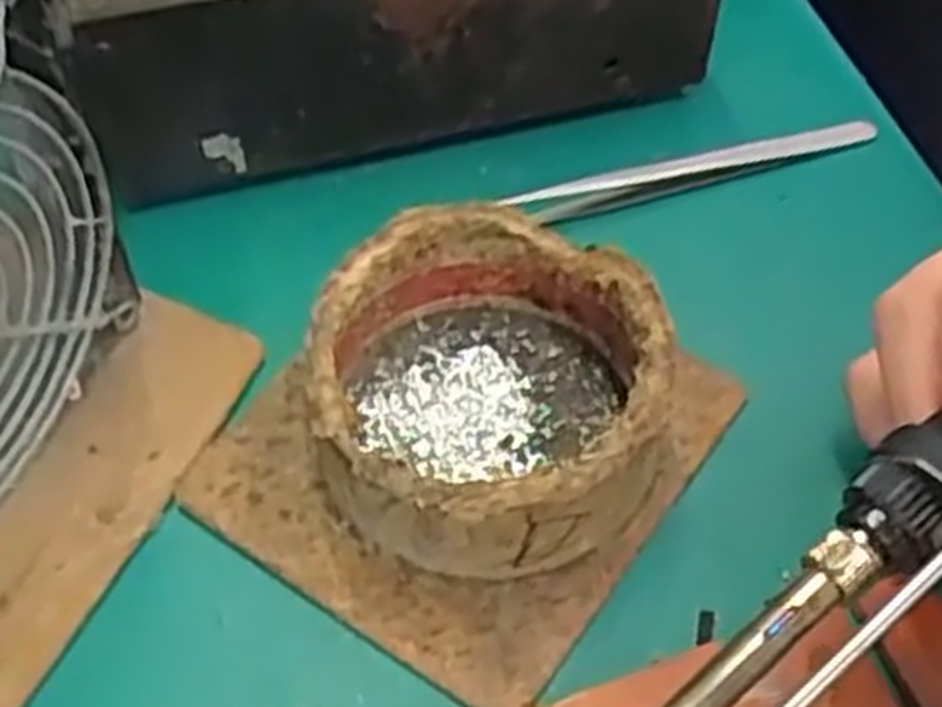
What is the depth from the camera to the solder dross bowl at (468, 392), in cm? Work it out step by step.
Opposite edges: (489, 204), (489, 581)
True span across the view ≈ 8.9 cm
Span in pixels = 581 - 204 = 377 px
Focal length ≈ 1220 px
Depth = focal length * true span / span in pixels = 1220 * 8.9 / 377 = 28.8 cm
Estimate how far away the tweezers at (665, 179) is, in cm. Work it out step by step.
Opposite edges: (523, 212), (871, 123)
True span across the view ≈ 10.6 cm
Span in pixels = sqrt((871 - 523)^2 + (212 - 123)^2) = 359 px
Depth = focal length * true span / span in pixels = 1220 * 10.6 / 359 = 36.0 cm
